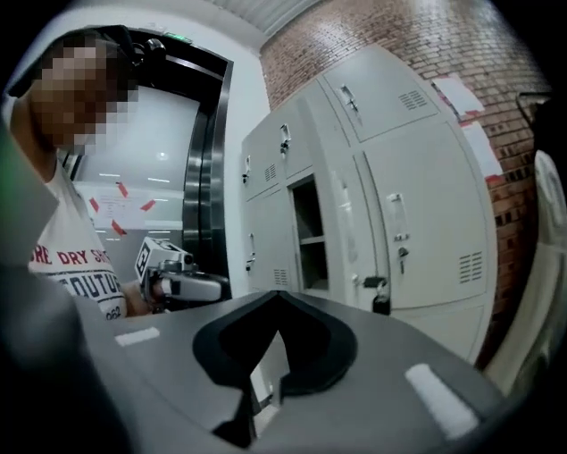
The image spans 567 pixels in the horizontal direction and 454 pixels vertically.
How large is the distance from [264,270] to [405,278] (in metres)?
0.511

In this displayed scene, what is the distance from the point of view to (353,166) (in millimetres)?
344

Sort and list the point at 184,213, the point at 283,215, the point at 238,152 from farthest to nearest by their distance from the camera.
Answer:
the point at 238,152 → the point at 184,213 → the point at 283,215

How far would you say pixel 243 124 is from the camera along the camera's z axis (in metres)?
0.888

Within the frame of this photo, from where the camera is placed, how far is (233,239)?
682 millimetres

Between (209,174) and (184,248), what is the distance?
1.404ft

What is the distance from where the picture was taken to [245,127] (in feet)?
2.972

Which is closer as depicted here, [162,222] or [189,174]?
[162,222]

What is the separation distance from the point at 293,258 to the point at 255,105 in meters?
1.487

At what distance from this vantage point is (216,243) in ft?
1.977

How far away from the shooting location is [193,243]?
695 mm

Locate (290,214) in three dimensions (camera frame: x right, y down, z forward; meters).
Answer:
(0.026, -0.048, 0.498)

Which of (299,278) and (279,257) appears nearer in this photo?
(299,278)

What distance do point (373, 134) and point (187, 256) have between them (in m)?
0.537

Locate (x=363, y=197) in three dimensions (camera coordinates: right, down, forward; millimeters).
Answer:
(215, -77, 325)

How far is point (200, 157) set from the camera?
2.604ft

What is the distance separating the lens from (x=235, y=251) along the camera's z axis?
675 millimetres

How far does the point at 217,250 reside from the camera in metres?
0.598

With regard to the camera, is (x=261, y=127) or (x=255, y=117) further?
(x=255, y=117)

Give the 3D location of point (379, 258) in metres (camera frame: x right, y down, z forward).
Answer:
(0.237, 0.079, 0.290)

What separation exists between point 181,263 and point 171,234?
0.621 m

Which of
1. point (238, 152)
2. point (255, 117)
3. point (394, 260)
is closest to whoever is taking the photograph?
point (394, 260)

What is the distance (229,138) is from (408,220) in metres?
1.012
